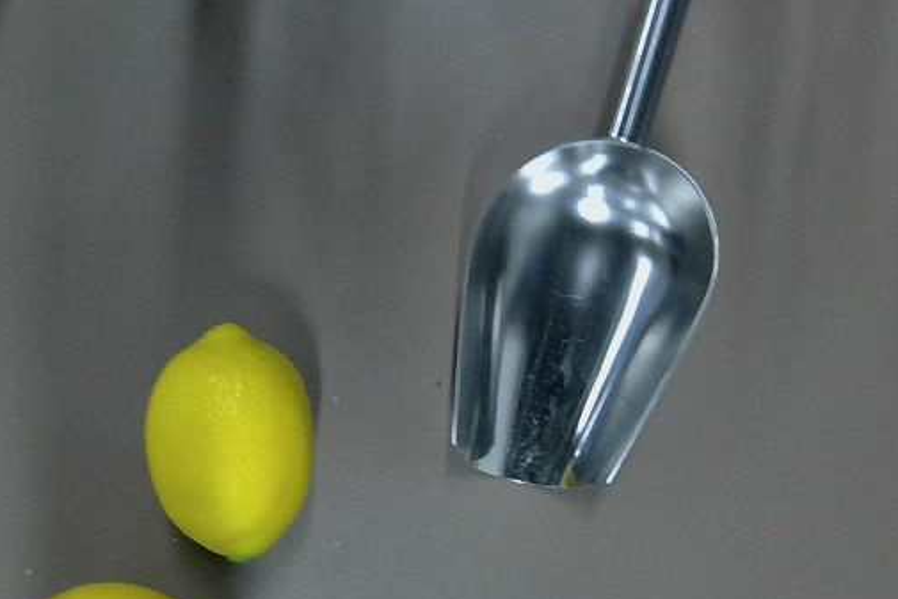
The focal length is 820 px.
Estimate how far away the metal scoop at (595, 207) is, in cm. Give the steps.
Physical size ≈ 8.6 cm
Edge pixels: (520, 170), (716, 268)
Size in the image = √((716 − 520)² + (268 − 170)²) = 219 px
Distance from the camera = focal length × physical size ÷ size in the image = 820 × 8.6 ÷ 219 = 32.2 cm
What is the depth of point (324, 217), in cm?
35.7
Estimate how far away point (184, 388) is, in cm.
30.6
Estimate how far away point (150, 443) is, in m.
0.312
